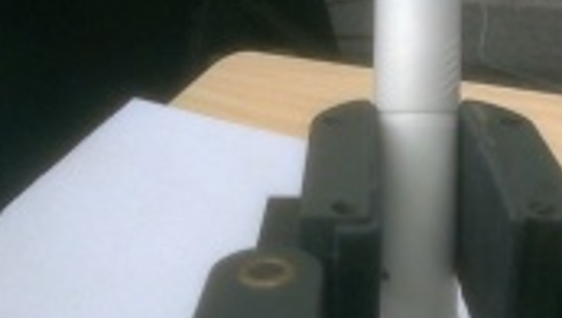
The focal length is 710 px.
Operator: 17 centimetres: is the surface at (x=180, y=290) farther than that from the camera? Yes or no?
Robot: Yes
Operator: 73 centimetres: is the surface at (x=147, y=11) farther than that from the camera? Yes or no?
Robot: Yes
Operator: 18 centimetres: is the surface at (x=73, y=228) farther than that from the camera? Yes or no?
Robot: Yes
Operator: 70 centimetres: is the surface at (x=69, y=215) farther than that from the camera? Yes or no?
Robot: No
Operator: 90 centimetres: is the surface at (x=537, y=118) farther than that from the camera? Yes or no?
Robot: No
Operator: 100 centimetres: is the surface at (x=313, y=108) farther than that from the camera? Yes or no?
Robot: No
